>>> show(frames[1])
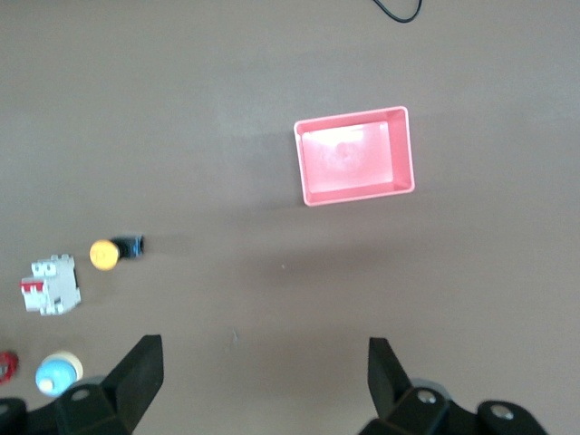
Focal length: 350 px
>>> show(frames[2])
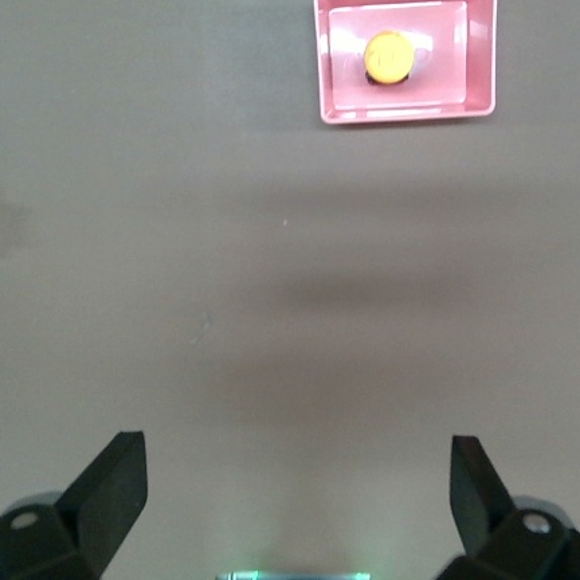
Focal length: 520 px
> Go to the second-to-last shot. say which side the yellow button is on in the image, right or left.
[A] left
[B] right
A
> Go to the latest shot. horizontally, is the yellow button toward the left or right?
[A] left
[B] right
B
